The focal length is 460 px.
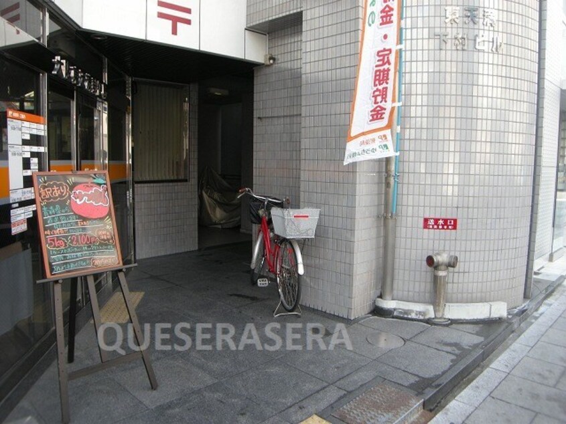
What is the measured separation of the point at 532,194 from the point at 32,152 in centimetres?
584

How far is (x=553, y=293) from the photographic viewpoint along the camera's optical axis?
703 cm

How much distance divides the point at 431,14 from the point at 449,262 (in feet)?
9.21

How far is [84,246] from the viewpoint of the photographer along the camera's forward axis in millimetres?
3480

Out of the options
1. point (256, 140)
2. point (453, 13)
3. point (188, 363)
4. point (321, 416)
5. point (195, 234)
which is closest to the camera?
point (321, 416)

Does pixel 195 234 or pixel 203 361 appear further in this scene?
pixel 195 234

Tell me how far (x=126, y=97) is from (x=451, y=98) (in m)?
4.90

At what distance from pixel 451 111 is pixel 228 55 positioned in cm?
304

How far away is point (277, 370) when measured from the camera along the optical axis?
408cm

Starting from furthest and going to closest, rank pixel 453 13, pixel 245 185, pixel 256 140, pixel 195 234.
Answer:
pixel 245 185 → pixel 195 234 → pixel 256 140 → pixel 453 13

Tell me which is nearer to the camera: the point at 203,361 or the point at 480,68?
the point at 203,361

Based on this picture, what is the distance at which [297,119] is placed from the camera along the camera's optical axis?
6351 mm

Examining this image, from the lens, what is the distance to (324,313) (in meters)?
5.42

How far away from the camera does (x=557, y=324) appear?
19.0 ft

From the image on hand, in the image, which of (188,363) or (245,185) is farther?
(245,185)

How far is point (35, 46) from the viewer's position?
387 centimetres

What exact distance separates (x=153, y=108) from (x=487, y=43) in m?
5.50

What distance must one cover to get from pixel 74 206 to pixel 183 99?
5457 millimetres

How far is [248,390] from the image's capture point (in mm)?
3727

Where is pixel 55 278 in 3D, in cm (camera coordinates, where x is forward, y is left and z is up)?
(325, 162, -47)

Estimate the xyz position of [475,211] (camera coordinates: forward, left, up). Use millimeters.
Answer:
(5366, -2270, 4)

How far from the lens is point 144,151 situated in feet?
26.5

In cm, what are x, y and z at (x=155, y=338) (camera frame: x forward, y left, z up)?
(470, 132, -131)
